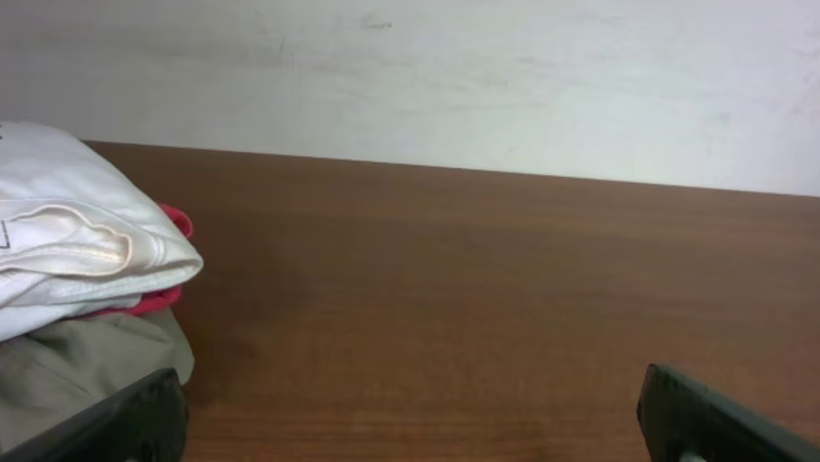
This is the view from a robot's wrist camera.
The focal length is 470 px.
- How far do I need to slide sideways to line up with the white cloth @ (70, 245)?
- 18.3 cm to the left
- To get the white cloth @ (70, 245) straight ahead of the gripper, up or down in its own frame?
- down
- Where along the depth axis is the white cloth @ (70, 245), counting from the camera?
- approx. 24.6 cm
